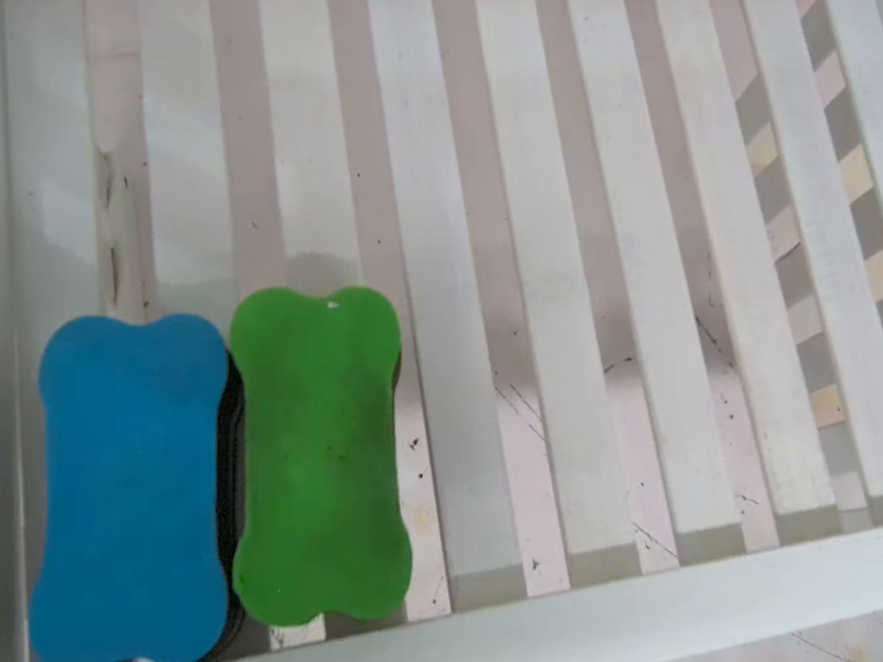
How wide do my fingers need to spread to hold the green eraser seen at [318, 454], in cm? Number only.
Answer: 3.3
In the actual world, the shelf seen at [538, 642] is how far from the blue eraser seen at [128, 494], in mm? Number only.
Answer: 95
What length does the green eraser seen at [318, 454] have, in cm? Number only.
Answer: 6.6
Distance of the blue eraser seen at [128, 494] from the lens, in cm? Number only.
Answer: 15.0
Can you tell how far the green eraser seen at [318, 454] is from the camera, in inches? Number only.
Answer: 6.2
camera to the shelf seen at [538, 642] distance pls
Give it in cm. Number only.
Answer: 16.7
